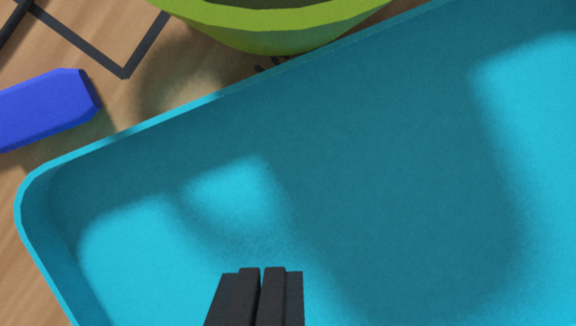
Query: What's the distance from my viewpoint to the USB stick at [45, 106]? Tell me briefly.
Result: Depth: 13.1 cm.
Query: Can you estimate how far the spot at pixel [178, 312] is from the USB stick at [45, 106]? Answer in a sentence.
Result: It's about 8.8 cm.
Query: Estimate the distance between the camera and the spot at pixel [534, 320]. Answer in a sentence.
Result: The depth is 15.7 cm.
